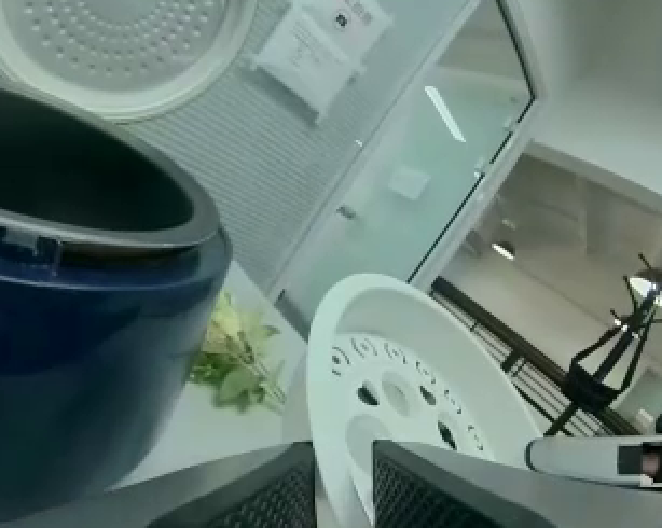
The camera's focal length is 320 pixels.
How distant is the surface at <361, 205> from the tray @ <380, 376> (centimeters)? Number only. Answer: 230.3
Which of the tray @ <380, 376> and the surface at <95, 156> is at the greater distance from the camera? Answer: surface at <95, 156>
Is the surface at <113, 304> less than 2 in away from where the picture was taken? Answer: No.
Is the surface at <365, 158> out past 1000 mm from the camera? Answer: Yes.
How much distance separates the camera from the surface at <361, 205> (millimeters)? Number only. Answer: 2414
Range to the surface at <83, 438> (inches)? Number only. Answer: 4.7
